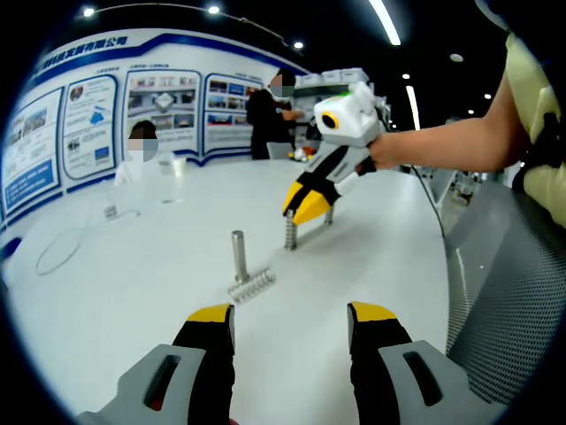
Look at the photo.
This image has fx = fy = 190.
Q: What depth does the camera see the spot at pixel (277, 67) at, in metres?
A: Looks like 2.381 m.
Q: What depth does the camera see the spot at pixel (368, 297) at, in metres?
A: Looks like 0.171 m.
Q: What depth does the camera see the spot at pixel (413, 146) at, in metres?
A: Looks like 0.222 m.
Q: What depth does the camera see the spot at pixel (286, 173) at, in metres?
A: Looks like 0.839 m.
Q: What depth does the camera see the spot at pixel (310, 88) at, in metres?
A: Looks like 2.312 m.
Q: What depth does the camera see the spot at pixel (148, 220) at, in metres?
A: Looks like 0.316 m.
